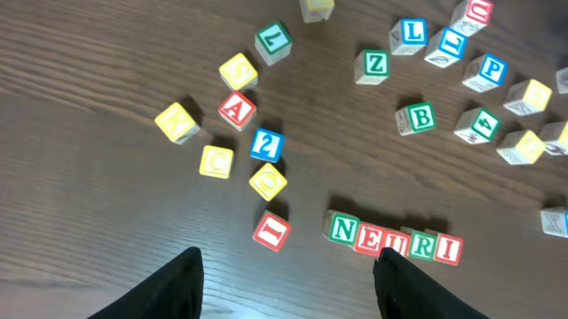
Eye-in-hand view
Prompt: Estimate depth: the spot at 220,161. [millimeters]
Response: Roughly 303mm

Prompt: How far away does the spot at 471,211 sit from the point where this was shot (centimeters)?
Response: Roughly 35.9cm

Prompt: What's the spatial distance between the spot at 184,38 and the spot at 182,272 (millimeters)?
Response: Roughly 320mm

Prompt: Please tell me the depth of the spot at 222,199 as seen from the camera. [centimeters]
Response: Roughly 33.0cm

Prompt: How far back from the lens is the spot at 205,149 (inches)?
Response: Roughly 11.9in

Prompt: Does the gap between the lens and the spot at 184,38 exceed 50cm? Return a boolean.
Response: False

